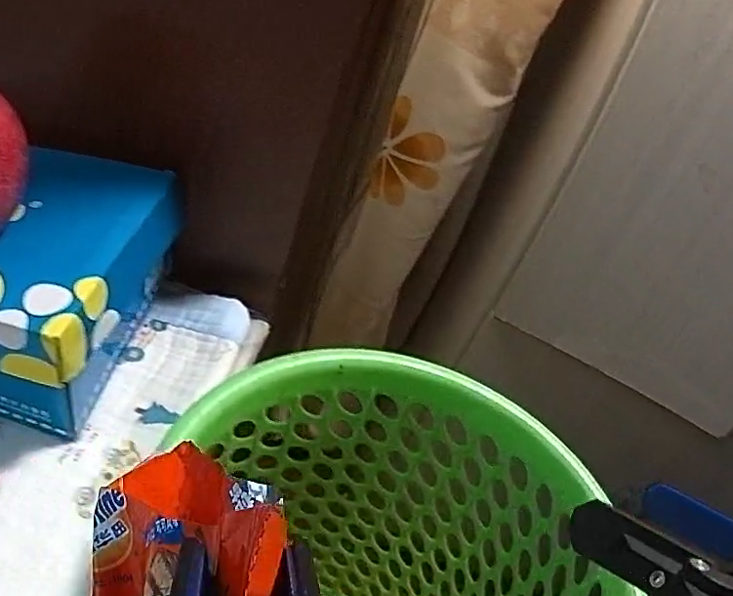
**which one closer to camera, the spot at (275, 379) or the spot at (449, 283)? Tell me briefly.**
The spot at (275, 379).

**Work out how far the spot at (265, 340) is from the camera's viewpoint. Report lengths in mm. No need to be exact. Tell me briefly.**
It's roughly 428 millimetres from the lens.

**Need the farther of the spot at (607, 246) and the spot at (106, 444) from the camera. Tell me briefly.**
That's the spot at (607, 246).

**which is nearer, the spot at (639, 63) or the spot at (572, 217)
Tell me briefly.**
Pretty sure it's the spot at (639, 63).

